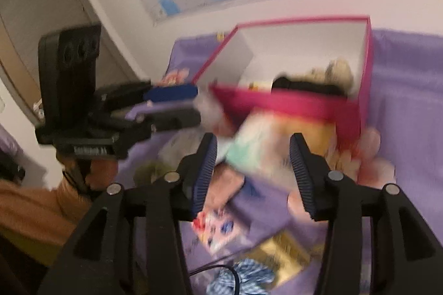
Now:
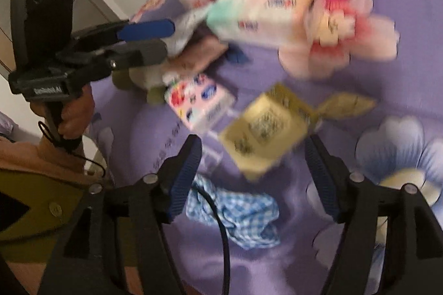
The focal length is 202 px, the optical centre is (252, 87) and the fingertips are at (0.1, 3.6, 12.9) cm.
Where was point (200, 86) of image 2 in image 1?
[219, 221]
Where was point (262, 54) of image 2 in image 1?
[273, 195]
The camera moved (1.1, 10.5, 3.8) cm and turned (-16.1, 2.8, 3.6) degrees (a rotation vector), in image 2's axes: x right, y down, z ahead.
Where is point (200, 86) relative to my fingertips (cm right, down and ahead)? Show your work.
Match in image 1: (219, 221)
Lens distortion: too large to triangulate
Depth: about 20.8 cm
Right of the camera: about -5.6 cm
Down from the camera: about -0.1 cm
Offset = (right, down, depth) - fingertips = (-5.6, -0.1, 20.8) - (0.1, 3.6, 12.9) = (-5.7, -3.7, 7.9) cm
Between the fingers? no
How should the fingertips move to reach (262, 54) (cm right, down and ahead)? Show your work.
Match in image 1: (273, 195)
Lens distortion: too large to triangulate
Depth: about 22.3 cm
Right of the camera: about 1.1 cm
Down from the camera: about -3.8 cm
Offset = (right, down, depth) - fingertips = (1.1, -3.8, 22.3) - (0.1, 3.6, 12.9) = (1.0, -7.4, 9.4) cm
Between the fingers? no
